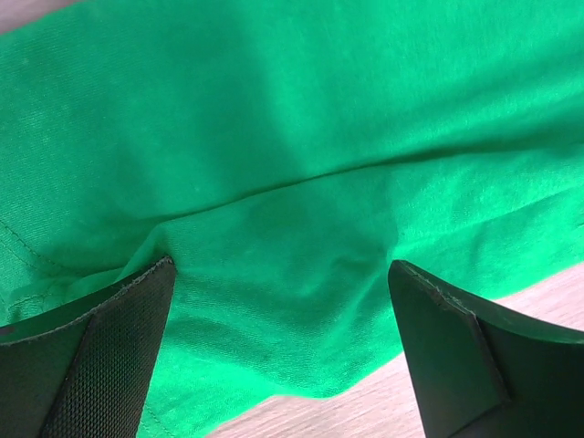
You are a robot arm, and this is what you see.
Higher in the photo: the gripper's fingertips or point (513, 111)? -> point (513, 111)
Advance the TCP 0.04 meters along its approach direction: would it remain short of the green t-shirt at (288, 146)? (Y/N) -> N
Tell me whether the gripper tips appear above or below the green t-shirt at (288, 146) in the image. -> below
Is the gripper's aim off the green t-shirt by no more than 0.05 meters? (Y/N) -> Y
